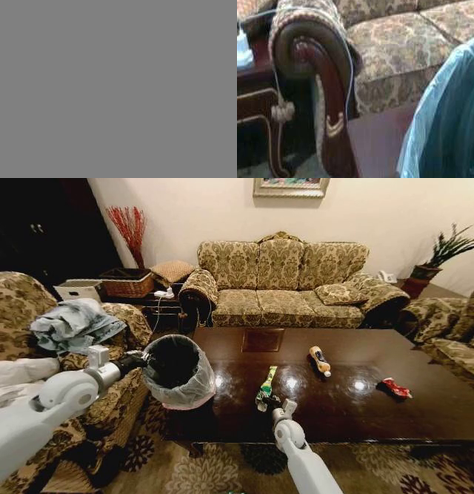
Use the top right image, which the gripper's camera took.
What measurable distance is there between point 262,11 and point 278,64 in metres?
0.407

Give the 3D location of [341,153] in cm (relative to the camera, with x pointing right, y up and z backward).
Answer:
(-6.4, -23.3, -139.8)

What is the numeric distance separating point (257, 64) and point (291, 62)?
0.201 meters

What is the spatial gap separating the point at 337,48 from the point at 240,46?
1.469ft

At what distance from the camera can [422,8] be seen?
6.096ft

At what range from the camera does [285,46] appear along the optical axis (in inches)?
48.58

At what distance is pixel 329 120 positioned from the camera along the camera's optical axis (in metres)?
1.380

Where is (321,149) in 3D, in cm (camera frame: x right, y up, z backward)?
(-16.1, -22.2, -144.1)

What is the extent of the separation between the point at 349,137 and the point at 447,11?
115.1cm

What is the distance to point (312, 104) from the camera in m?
1.457

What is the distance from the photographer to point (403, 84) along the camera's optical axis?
1.331 meters

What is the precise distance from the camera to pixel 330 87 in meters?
1.327

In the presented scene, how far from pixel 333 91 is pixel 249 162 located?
64.6 centimetres

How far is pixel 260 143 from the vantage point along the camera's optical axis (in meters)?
1.593

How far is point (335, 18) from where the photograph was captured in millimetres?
1372

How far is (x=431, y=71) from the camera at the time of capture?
133.4 cm

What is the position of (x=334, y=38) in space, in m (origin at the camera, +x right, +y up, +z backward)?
(-0.088, 0.166, -1.267)

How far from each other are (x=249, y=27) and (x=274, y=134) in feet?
1.351
